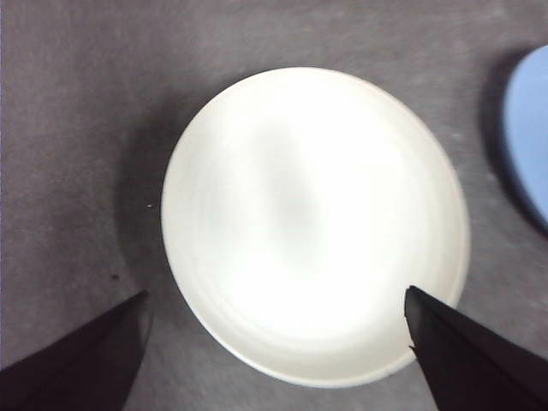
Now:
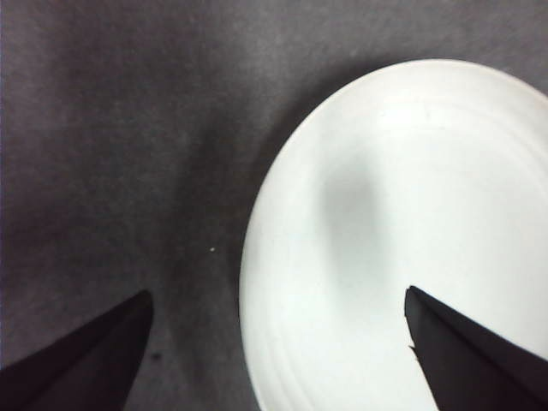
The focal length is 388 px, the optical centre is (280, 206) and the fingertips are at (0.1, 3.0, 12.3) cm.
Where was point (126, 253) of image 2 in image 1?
[89, 210]
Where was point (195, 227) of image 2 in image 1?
[136, 191]
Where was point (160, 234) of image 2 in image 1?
[112, 196]
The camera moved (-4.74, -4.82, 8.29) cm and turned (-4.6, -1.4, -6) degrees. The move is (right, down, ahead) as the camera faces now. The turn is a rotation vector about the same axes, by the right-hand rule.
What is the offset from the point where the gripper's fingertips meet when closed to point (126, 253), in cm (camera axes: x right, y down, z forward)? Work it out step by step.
Same point in image 1: (89, 210)
Lens distortion: small
Without the rotation = (89, 210) rotated by (4.6, 1.4, 6) degrees = (102, 160)
Parallax in y = 160 − 253 = -93 px
Pixels from centre = 160 − 206 = -46 px
Depth = (focal length × move down − pixels from centre × move ahead) / parallax = (388 × (-4.82) − (-46) × 8.29) / (-93) = (-1870.16 − (-381.34)) / (-93) = -1488.82 / (-93) = 16.0 cm
Right of the camera = (x − centre x) × depth / focal length = (126 − 280) × 16.0 / 388 = -6.4 cm
Down from the camera = (y − centre y) × depth / focal length = (253 − 206) × 16.0 / 388 = 1.9 cm
From the fingertips = (right, down, depth) − fingertips = (-6.4, 1.9, 16.0) − (0.1, 3.0, 12.3) = (-6.5, -1.1, 3.7) cm
Between the fingers? no
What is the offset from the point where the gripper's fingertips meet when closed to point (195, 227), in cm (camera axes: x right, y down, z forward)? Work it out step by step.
Same point in image 1: (136, 191)
Lens distortion: small
Without the rotation = (136, 191) rotated by (4.6, 1.4, 6) degrees = (150, 145)
Parallax in y = 145 − 227 = -82 px
Pixels from centre = 145 − 206 = -61 px
Depth = (focal length × move down − pixels from centre × move ahead) / parallax = (388 × (-4.82) − (-61) × 8.29) / (-82) = (-1870.16 − (-505.69)) / (-82) = -1364.47 / (-82) = 16.6 cm
Right of the camera = (x − centre x) × depth / focal length = (195 − 280) × 16.6 / 388 = -3.6 cm
Down from the camera = (y − centre y) × depth / focal length = (227 − 206) × 16.6 / 388 = 0.9 cm
From the fingertips = (right, down, depth) − fingertips = (-3.6, 0.9, 16.6) − (0.1, 3.0, 12.3) = (-3.7, -2.1, 4.3) cm
Between the fingers? no
